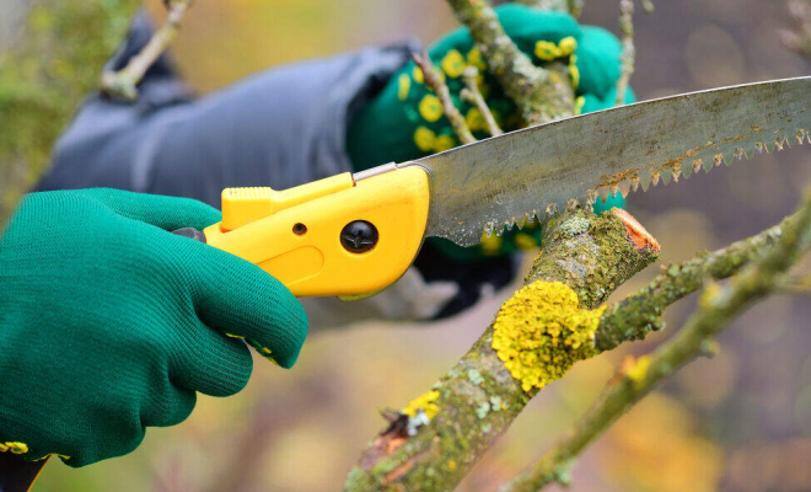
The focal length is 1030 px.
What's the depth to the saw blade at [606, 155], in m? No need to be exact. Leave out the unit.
0.40
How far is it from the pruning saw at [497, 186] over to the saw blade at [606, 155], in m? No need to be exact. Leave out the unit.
0.04
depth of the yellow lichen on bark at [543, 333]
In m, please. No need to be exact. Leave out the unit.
0.35
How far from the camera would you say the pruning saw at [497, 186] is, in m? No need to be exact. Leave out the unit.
0.40
